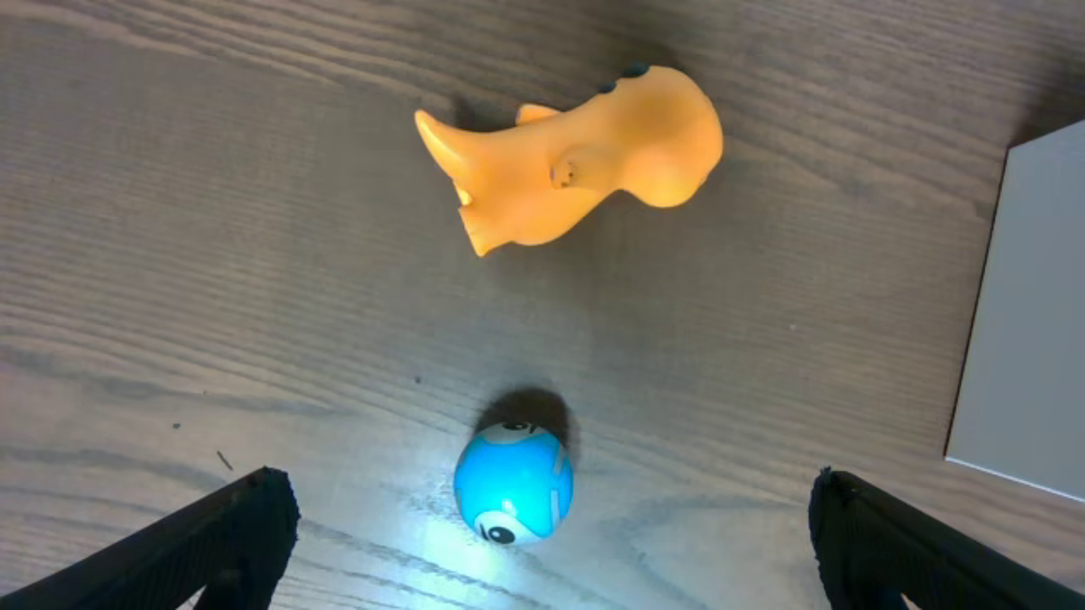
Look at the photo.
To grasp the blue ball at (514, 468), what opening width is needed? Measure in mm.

Approx. 56mm

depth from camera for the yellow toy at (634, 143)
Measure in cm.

Approx. 25.7cm

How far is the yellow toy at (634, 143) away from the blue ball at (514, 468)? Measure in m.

Approx. 0.161m

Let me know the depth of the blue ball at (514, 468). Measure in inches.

Approx. 9.9in

